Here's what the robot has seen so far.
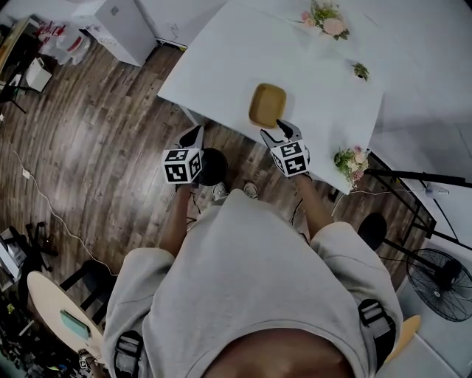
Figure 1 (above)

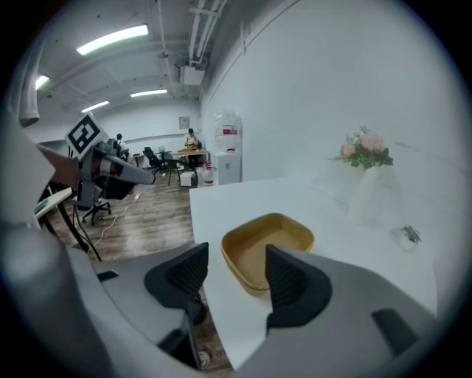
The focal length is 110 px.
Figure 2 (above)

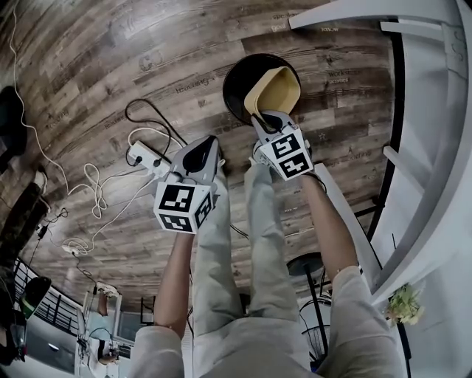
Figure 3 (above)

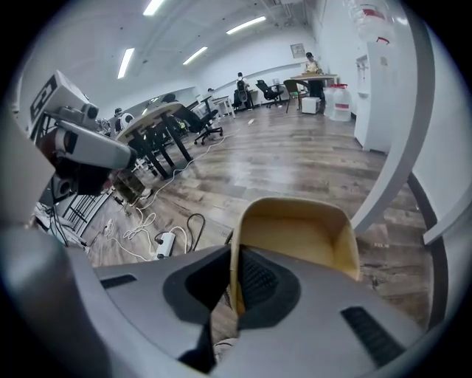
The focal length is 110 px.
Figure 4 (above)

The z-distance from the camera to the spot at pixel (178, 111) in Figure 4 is 1.372 m.
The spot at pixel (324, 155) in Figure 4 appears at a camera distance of 0.689 m.
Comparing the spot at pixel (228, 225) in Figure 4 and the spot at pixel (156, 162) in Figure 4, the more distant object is the spot at pixel (156, 162) in Figure 4.
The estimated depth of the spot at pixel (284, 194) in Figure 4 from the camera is 0.579 m.
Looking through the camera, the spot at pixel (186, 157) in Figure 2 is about 3.917 m away.
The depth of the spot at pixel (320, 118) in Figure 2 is 0.422 m.
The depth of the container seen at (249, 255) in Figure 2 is 0.196 m.
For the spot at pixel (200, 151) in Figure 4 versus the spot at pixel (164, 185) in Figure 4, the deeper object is the spot at pixel (200, 151) in Figure 4.
